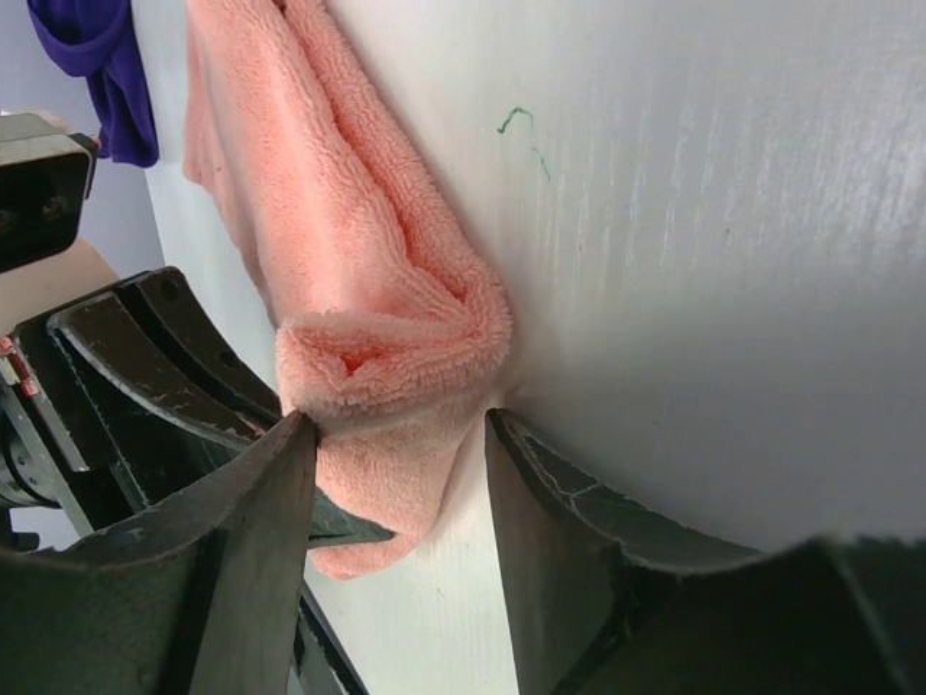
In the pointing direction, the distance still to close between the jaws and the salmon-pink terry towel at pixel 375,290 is 25 mm.
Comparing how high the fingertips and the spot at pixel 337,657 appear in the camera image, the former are higher.
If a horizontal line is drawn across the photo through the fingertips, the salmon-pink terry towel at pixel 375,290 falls above it.
